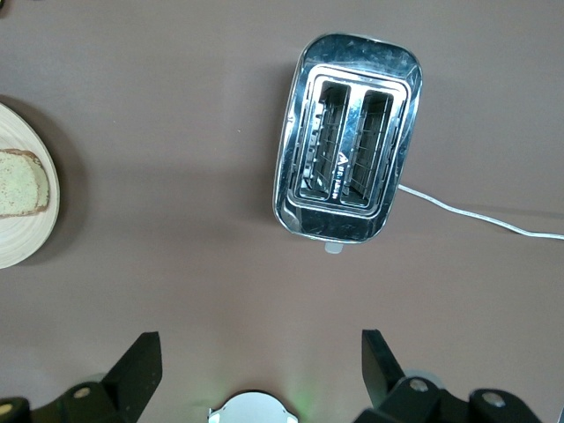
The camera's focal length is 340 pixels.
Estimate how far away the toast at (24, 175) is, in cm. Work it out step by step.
True size ≈ 10.8 cm
Opposite edges: (24, 151), (24, 215)
Size in the image = 215 - 151 = 64 px
Distance from the camera = focal length × true size / size in the image = 340 × 10.8 / 64 = 57.4 cm
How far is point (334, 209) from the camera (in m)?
0.430
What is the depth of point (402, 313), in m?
0.675
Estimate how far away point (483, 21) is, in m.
0.547
